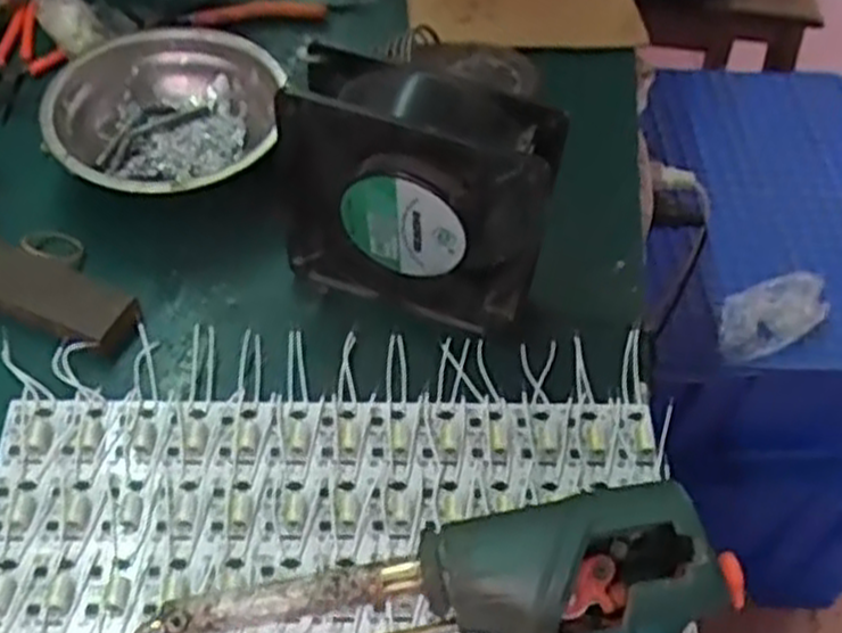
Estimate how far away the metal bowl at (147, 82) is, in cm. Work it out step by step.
Edge pixels: (38, 110), (275, 110)
Actual span ≈ 12.9 cm
Span in pixels = 275 - 38 = 237 px
Focal length ≈ 900 px
Distance = focal length * actual span / span in pixels = 900 * 12.9 / 237 = 49.0 cm
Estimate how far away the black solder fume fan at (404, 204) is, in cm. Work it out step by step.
Edge pixels: (277, 148), (544, 227)
Actual span ≈ 12.7 cm
Span in pixels = sqrt((544 - 277)^2 + (227 - 148)^2) = 278 px
Distance = focal length * actual span / span in pixels = 900 * 12.7 / 278 = 41.1 cm
